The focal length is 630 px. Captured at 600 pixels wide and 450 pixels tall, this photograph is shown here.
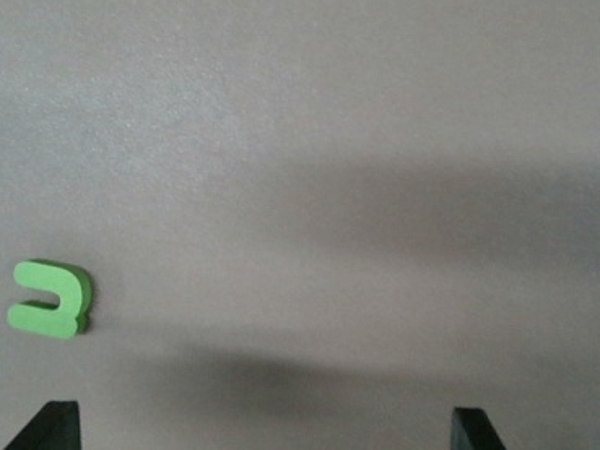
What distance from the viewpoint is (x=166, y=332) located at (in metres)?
0.217

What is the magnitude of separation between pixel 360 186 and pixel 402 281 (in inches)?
1.37

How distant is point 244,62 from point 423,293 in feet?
0.317

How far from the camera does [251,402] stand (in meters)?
0.218

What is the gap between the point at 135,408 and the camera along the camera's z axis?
22.1 cm

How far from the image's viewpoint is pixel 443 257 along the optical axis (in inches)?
8.18

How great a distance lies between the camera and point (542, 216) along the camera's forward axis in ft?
0.670

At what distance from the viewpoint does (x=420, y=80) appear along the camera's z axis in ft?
0.665

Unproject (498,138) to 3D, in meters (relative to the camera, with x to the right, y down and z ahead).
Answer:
(0.064, -0.028, 0.203)

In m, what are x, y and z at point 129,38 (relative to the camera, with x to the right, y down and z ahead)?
(-0.057, -0.063, 0.208)

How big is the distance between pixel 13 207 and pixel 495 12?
0.570 ft

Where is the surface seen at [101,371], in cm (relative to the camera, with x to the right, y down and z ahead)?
(-6.8, 5.0, 22.0)

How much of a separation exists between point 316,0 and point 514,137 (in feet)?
0.257

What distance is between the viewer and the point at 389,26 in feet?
0.661

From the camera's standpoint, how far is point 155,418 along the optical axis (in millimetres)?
221

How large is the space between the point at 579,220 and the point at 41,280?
179 millimetres

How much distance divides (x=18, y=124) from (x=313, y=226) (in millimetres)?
106

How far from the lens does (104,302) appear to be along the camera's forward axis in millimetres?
218
